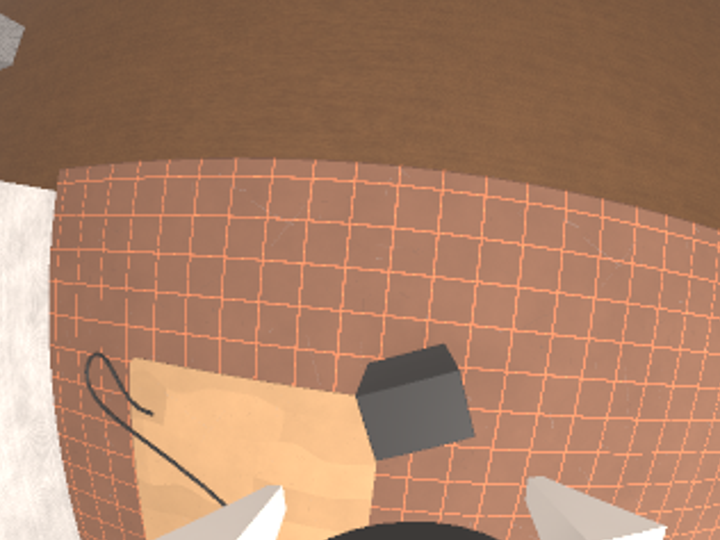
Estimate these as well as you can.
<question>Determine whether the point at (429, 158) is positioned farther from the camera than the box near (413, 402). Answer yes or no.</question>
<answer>yes</answer>
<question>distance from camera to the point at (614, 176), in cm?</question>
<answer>108.0 cm</answer>
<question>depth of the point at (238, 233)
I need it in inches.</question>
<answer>14.5 in</answer>
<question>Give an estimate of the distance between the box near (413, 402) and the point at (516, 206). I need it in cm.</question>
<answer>19.7 cm</answer>
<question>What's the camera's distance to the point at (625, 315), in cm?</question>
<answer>32.9 cm</answer>
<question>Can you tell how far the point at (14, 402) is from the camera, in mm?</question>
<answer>518 mm</answer>
